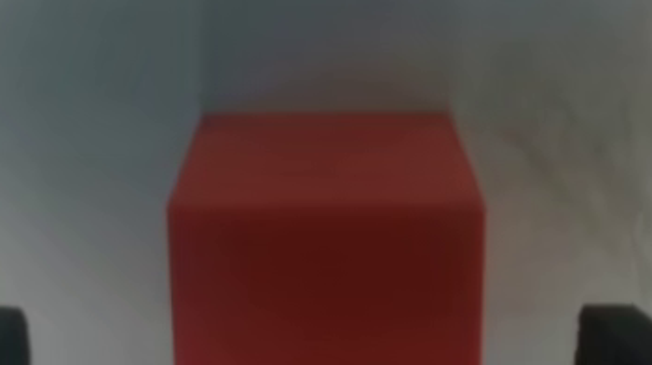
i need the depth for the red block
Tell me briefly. 14.7 centimeters, roughly.
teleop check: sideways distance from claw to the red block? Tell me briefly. Looks like 0.3 centimeters to the right.
